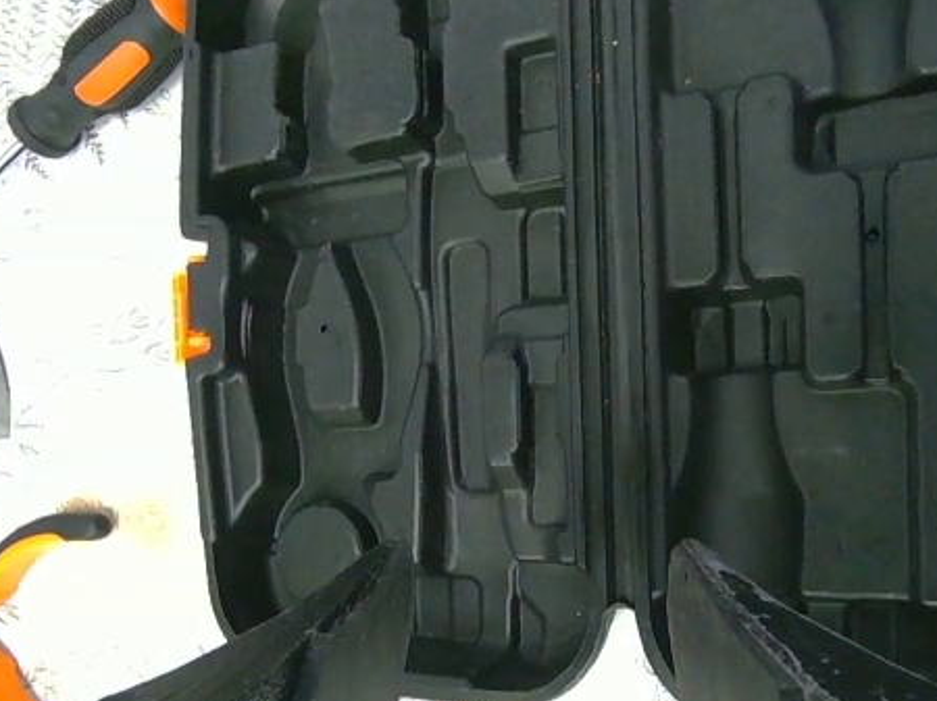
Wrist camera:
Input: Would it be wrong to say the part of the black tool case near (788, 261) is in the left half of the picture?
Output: Yes.
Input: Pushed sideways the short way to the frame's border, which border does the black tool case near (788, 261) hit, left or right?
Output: Right.
